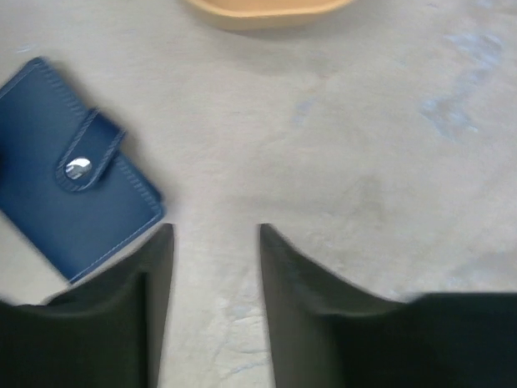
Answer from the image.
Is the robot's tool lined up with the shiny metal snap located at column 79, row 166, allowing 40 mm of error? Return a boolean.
false
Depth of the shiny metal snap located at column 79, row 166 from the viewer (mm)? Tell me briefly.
191 mm from the camera.
